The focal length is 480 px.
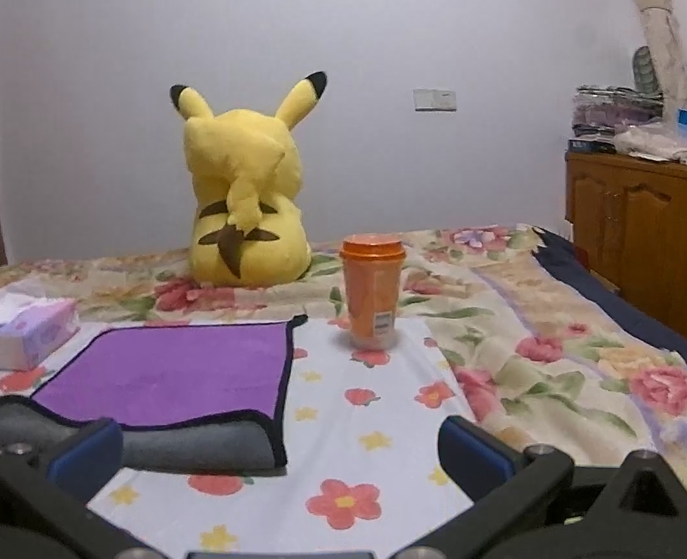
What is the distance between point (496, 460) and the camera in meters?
0.10

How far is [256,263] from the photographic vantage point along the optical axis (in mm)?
888

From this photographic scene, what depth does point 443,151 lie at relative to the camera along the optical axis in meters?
1.88

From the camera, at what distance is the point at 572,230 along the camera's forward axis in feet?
6.22

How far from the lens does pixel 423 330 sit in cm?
65.5

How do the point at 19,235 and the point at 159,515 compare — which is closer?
the point at 159,515

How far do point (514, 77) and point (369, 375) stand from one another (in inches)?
68.21

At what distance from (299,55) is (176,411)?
166.1 cm

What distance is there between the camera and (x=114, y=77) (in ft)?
5.61

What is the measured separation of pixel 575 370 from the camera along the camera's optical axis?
55.3cm

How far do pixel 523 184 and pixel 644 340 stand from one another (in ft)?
4.68

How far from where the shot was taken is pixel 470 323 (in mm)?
711

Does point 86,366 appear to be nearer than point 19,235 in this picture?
Yes

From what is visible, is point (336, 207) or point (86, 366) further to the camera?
point (336, 207)

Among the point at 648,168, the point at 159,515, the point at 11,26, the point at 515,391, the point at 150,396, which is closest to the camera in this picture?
the point at 159,515

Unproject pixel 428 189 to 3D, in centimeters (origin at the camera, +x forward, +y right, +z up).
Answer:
(192.4, 35.1, 36.7)

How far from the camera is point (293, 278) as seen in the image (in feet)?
3.17

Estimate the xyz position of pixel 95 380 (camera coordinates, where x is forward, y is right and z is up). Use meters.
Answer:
(0.501, -0.291, -0.117)

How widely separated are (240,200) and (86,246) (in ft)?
4.64

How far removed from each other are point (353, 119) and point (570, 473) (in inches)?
73.90

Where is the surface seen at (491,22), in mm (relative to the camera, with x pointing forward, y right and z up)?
(1732, 644, 1071)

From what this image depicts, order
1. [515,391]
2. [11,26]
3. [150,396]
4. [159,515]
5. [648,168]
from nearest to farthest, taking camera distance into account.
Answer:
[159,515] → [150,396] → [515,391] → [648,168] → [11,26]

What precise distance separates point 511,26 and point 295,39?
2.989ft
